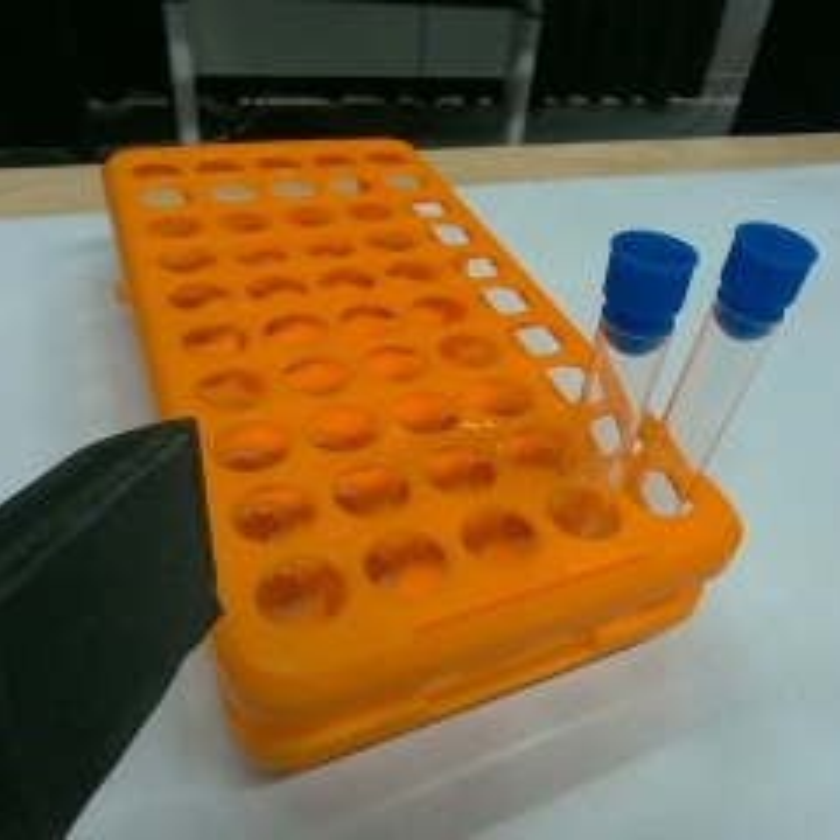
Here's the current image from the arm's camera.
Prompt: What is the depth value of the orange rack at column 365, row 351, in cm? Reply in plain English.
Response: The orange rack at column 365, row 351 lies at roughly 21.8 centimeters from the camera.

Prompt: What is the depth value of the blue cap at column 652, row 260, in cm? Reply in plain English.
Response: The blue cap at column 652, row 260 lies at roughly 14.3 centimeters from the camera.

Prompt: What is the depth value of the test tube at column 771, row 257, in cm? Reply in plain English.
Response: The test tube at column 771, row 257 lies at roughly 14.3 centimeters from the camera.

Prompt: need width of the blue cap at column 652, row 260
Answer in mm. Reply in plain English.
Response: The blue cap at column 652, row 260 measures 14 millimeters across.

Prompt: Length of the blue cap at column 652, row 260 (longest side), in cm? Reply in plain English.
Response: The actual length of the blue cap at column 652, row 260 is close to 2.2 centimeters.

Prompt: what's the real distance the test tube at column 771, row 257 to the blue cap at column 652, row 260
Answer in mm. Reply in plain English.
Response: The direct distance between the test tube at column 771, row 257 and the blue cap at column 652, row 260 works out to 23 millimeters.

